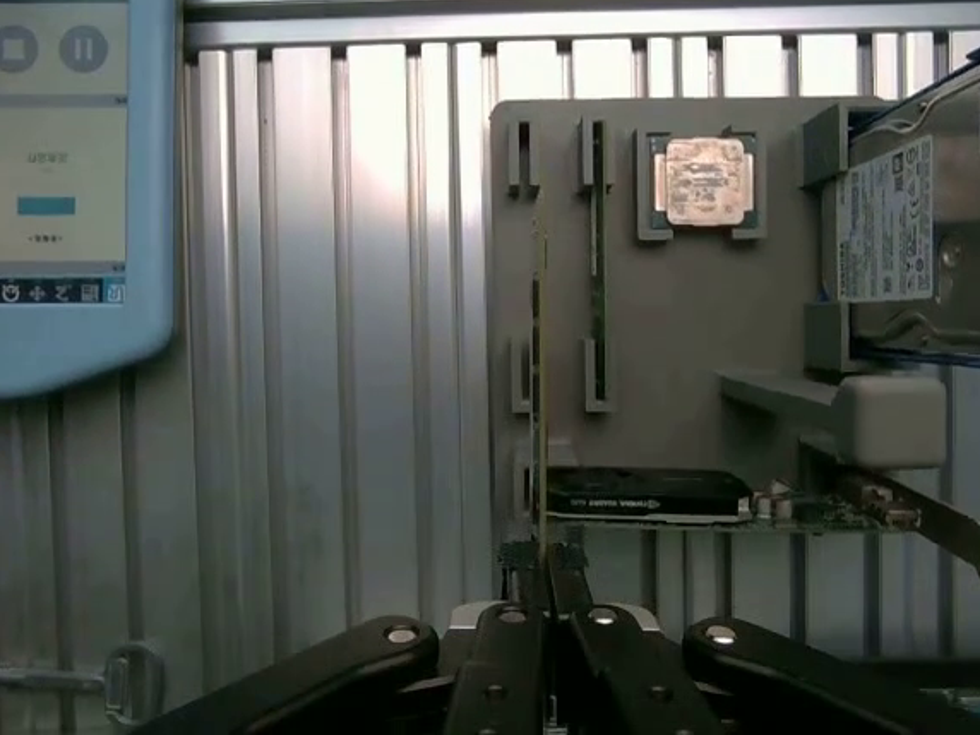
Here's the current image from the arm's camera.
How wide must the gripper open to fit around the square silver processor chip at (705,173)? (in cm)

Close to 4.7 cm.

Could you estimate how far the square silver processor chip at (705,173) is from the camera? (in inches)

The square silver processor chip at (705,173) sits about 13.1 in away.

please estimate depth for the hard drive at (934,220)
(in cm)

About 24.9 cm from the camera.

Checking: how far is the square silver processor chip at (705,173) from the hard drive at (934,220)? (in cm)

About 11.0 cm, straight-line.

